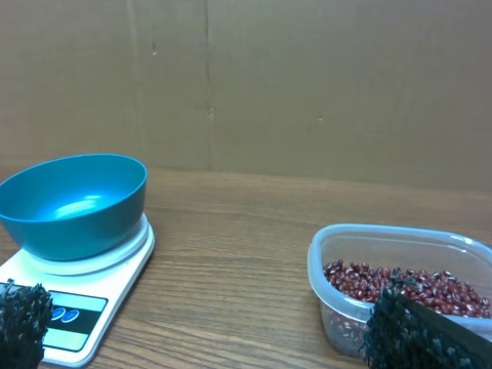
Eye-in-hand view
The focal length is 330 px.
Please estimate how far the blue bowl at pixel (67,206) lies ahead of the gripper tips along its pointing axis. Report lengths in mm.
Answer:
314 millimetres
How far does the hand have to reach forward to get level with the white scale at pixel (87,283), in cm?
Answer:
19.3 centimetres
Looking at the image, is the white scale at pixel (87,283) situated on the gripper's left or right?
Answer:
left
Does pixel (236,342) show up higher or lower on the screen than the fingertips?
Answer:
lower
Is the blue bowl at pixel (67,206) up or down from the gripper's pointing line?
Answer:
down
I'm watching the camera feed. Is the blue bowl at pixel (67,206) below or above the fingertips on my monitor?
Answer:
above
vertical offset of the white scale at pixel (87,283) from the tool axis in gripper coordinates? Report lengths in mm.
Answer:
down 164 millimetres
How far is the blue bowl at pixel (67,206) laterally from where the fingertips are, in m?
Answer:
left 0.196 metres
